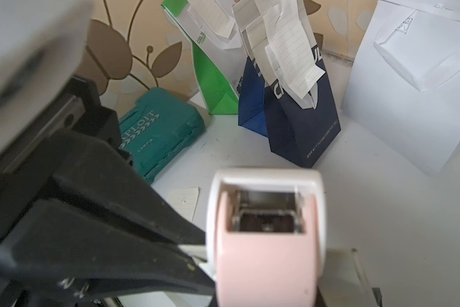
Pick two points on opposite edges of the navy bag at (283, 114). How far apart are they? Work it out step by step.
Actual span ≈ 21.2 cm
Edges: (238, 106), (340, 125)
Span in the image = √((340 - 238)² + (125 - 106)²) = 104 px
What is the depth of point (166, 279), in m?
0.107
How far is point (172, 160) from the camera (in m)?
0.601
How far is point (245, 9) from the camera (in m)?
0.391
